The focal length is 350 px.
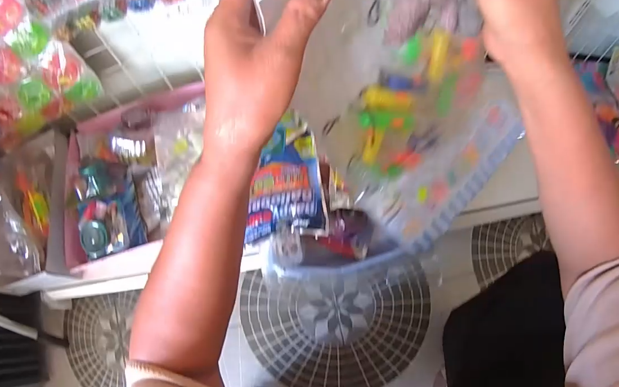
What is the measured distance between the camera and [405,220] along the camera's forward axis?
495 mm

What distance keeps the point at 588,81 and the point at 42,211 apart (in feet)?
4.36

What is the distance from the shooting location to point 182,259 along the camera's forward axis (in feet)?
0.70

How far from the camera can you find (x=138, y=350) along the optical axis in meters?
0.23

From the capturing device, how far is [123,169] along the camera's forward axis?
1.812 feet

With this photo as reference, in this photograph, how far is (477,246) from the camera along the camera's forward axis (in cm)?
67.7

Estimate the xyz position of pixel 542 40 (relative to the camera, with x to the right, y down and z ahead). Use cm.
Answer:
(12.2, -8.6, 14.1)

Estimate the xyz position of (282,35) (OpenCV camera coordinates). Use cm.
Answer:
(-1.5, -8.5, 17.1)

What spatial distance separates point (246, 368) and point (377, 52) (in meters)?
0.61

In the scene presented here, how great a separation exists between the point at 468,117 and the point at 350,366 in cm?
50.8

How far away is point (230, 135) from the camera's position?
0.19m

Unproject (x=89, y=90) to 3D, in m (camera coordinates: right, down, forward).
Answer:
(-0.398, -0.196, 0.513)

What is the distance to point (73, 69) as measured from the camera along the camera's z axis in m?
0.46

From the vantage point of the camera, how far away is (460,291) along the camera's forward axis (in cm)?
64.0

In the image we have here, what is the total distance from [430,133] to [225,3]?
1.091 feet

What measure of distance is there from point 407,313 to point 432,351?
0.10m

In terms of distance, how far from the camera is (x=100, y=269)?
0.54 metres

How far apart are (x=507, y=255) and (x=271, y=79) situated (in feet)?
2.29
